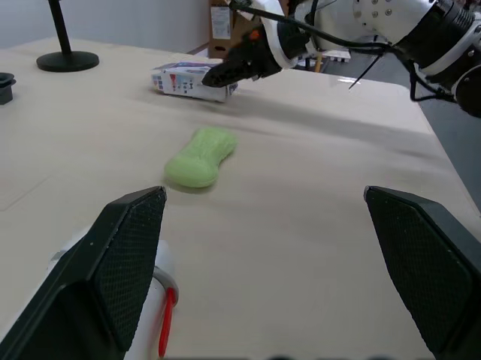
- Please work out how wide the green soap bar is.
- approximately 4.0 cm
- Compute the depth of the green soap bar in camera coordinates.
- approximately 25.3 cm
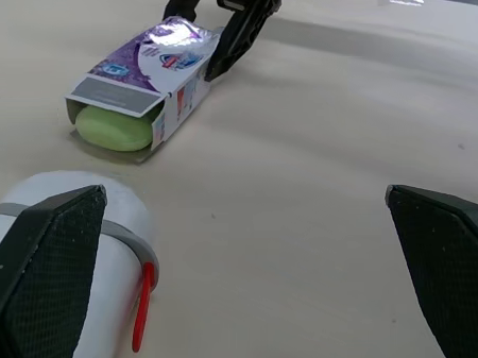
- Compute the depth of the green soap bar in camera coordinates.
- approximately 23.9 cm
